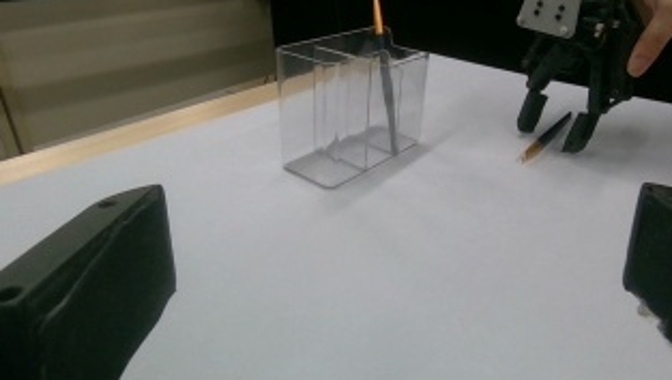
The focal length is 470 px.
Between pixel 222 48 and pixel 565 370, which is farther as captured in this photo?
pixel 222 48

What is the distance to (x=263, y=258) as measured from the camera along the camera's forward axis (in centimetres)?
28.9

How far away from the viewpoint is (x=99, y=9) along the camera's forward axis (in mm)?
1411

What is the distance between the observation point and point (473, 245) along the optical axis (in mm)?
303

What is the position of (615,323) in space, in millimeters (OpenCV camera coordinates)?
(149, 71, 245)

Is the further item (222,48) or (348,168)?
(222,48)

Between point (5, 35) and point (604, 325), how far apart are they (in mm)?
1505

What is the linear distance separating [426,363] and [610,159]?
11.90 inches

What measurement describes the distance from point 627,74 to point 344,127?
0.798ft

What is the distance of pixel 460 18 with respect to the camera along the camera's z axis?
1190 millimetres

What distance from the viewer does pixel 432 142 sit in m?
0.438

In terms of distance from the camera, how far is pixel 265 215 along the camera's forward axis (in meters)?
0.329

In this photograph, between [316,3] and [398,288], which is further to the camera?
[316,3]

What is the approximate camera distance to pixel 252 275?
27.5 centimetres

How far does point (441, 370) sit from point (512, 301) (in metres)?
0.066

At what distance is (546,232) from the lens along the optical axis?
0.314 m

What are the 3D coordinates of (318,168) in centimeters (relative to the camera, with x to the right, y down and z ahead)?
(-1.4, -1.8, 37.8)
